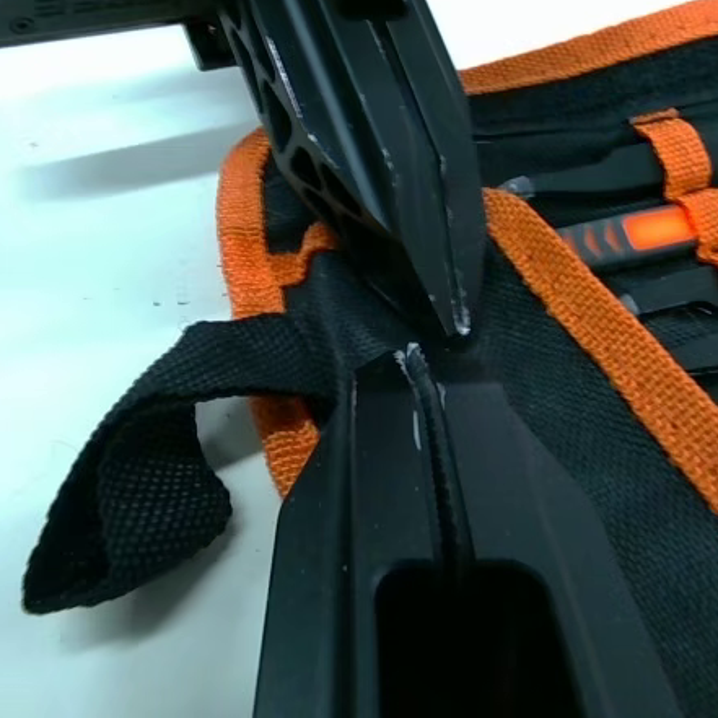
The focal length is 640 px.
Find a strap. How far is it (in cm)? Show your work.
Location: (142, 502)
Edges: (51, 611), (289, 319)
Size in pixels = sqrt((289 - 51)**2 + (611 - 319)**2) = 377 px
True size ~ 5.4 cm
Depth = focal length * true size / size in pixels = 640 * 5.4 / 377 = 9.2 cm
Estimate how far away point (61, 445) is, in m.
0.10
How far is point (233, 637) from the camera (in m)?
0.08
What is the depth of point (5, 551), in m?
0.09
